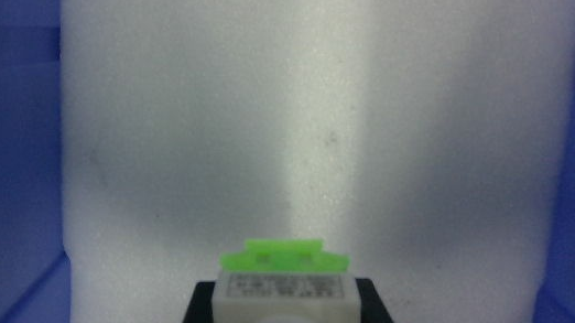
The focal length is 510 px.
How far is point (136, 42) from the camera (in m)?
0.192
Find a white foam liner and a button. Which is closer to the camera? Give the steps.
White foam liner: pixel (305, 76), depth ≈ 19.2 cm
Button: pixel (282, 298), depth ≈ 13.4 cm
Depths: 13.4 < 19.2
Answer: button
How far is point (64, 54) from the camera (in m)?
0.196
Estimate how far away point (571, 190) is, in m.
0.192
